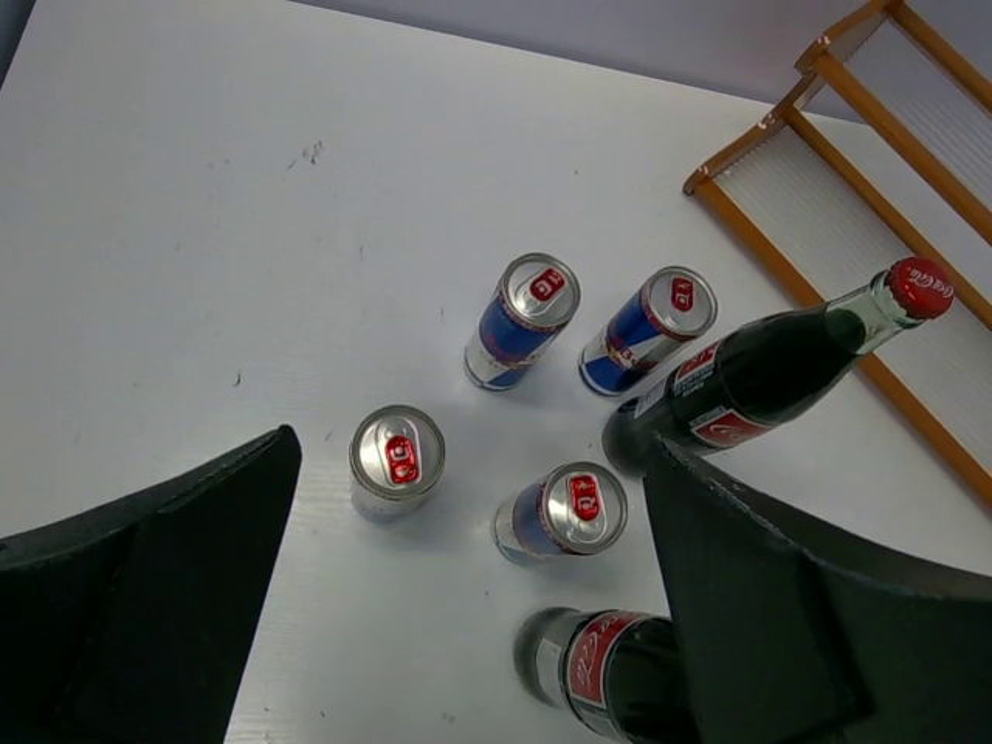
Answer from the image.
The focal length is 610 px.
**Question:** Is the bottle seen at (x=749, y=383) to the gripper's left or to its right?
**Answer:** right

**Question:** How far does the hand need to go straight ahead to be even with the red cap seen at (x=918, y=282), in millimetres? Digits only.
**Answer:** 108

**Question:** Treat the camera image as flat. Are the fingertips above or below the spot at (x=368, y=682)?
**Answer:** above

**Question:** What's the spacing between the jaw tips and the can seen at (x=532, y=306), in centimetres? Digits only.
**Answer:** 23.6

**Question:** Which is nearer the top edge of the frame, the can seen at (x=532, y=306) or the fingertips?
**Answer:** the can seen at (x=532, y=306)

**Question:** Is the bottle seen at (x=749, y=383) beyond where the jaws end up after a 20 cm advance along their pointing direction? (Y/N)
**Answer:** N

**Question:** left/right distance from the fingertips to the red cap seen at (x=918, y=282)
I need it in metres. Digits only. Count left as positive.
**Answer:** -0.179

